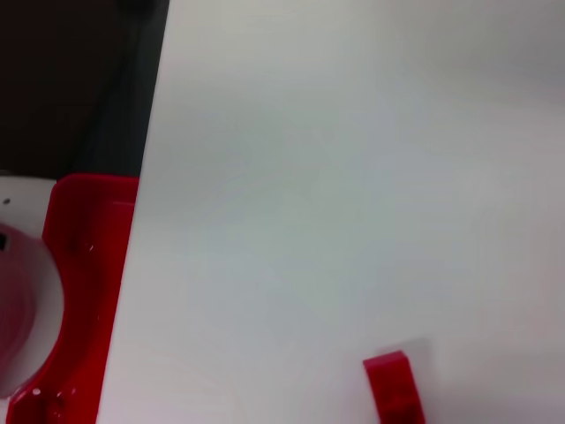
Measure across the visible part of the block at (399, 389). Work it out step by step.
Real size: about 1.6 cm
Edges: (373, 397), (416, 385)
Apparent size = sqrt((416 - 373)^2 + (397 - 385)^2) = 45 px
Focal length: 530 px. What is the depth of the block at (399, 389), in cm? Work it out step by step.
Depth = focal length * real size / apparent size = 530 * 1.6 / 45 = 18.8 cm
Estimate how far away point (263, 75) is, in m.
0.243
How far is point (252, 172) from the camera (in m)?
0.231
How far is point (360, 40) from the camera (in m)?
0.244
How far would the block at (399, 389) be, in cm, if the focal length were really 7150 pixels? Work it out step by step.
Depth = focal length * real size / apparent size = 7150 * 1.6 / 45 = 254.2 cm
